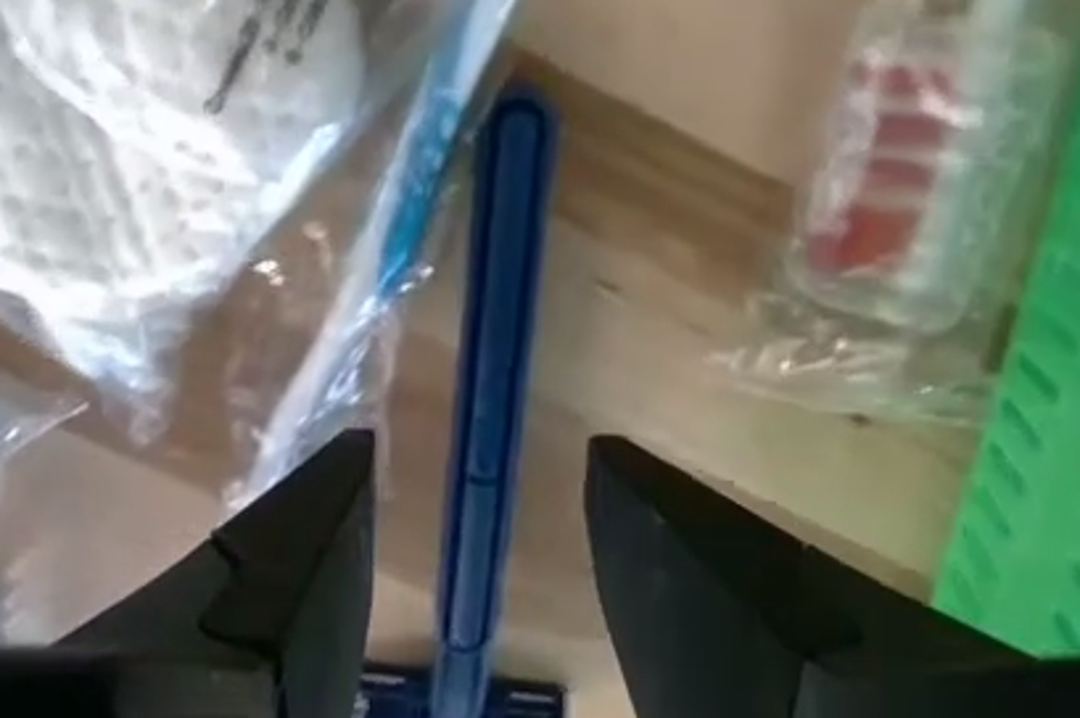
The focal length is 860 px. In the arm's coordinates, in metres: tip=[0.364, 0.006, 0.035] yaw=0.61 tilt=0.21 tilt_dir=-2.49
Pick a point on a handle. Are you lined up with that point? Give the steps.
Handle: at (497, 273)
Spot straight below the gripper: (519, 411)
Error right in the image ≈ -0.003 m
Error up in the image ≈ 0.022 m
Image right, in the arm's axes = (cos(yaw), sin(yaw)) = (cos(0.61), sin(0.61)) = (0.820, 0.573)
Image up, in the arm's axes = (-sin(yaw), cos(yaw)) = (-0.573, 0.820)
Move = error right * image right + error up * image up = -0.003 * (0.820, 0.573) + 0.022 * (-0.573, 0.820) = (-0.015, 0.016) m
Target = tip + move = (0.364, 0.006) + (-0.015, 0.016) = (0.349, 0.022) m
Distance to move = sqrt((-0.015)^2 + 0.016^2) = 0.022 m
Lined up (within 0.02 m)? 0.022 >= 0.02, so no
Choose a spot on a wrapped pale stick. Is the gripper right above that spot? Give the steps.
Wrapped pale stick: at (880, 220)
Spot straight below the gripper: (519, 411)
Error right in the image ≈ 0.047 m
Error up in the image ≈ 0.031 m
Image right, in the arm's axes = (cos(yaw), sin(yaw)) = (cos(0.61), sin(0.61)) = (0.820, 0.573)
Image up, in the arm's axes = (-sin(yaw), cos(yaw)) = (-0.573, 0.820)
Move = error right * image right + error up * image up = 0.047 * (0.820, 0.573) + 0.031 * (-0.573, 0.820) = (0.021, 0.052) m
Target = tip + move = (0.364, 0.006) + (0.021, 0.052) = (0.385, 0.058) m
Distance to move = sqrt(0.021^2 + 0.052^2) = 0.056 m
Lined up (within 0.02 m)? 0.056 >= 0.02, so no
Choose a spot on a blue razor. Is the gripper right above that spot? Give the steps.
Blue razor: at (484, 378)
Spot straight below the gripper: (519, 411)
Error right in the image ≈ -0.005 m
Error up in the image ≈ 0.006 m
Image right, in the arm's axes = (cos(yaw), sin(yaw)) = (cos(0.61), sin(0.61)) = (0.820, 0.573)
Image up, in the arm's axes = (-sin(yaw), cos(yaw)) = (-0.573, 0.820)
Move = error right * image right + error up * image up = -0.005 * (0.820, 0.573) + 0.006 * (-0.573, 0.820) = (-0.008, 0.002) m
Target = tip + move = (0.364, 0.006) + (-0.008, 0.002) = (0.356, 0.008) m
Distance to move = sqrt((-0.008)^2 + 0.002^2) = 0.008 m
Lined up (within 0.02 m)? 0.008 < 0.02, so yes
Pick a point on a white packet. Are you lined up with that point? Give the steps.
White packet: at (104, 88)
Spot straight below the gripper: (519, 411)
Error right in the image ≈ -0.042 m
Error up in the image ≈ 0.049 m
Image right, in the arm's axes = (cos(yaw), sin(yaw)) = (cos(0.61), sin(0.61)) = (0.820, 0.573)
Image up, in the arm's axes = (-sin(yaw), cos(yaw)) = (-0.573, 0.820)
Move = error right * image right + error up * image up = -0.042 * (0.820, 0.573) + 0.049 * (-0.573, 0.820) = (-0.063, 0.016) m
Target = tip + move = (0.364, 0.006) + (-0.063, 0.016) = (0.301, 0.022) m
Distance to move = sqrt((-0.063)^2 + 0.016^2) = 0.065 m
Lined up (within 0.02 m)? 0.065 >= 0.02, so no
